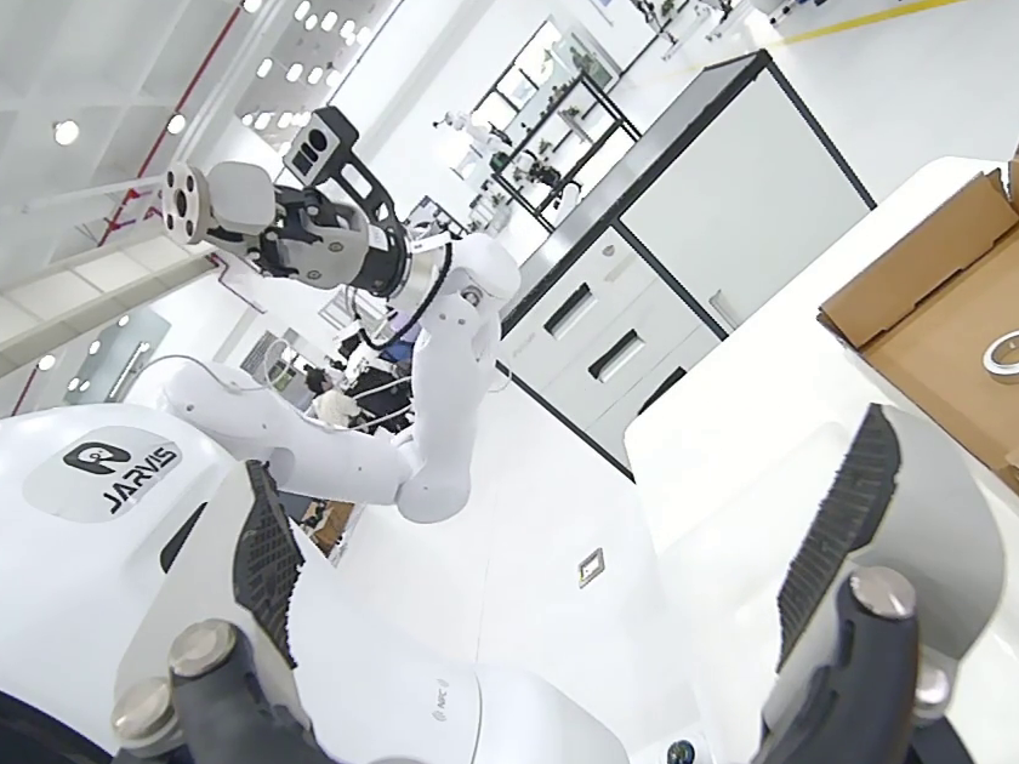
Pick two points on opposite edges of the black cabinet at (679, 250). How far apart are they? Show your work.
Physical size ~ 71.9 cm
Edge pixels: (536, 401), (812, 113)
Apparent size = sqrt((812 - 536)**2 + (401 - 113)**2) = 399 px
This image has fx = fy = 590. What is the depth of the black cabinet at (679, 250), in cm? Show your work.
Distance = focal length * physical size / apparent size = 590 * 71.9 / 399 = 106.3 cm
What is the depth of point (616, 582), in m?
1.92
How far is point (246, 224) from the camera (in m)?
0.41
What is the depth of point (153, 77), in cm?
477.2
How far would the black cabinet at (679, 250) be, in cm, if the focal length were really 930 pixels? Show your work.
Distance = focal length * physical size / apparent size = 930 * 71.9 / 399 = 167.6 cm
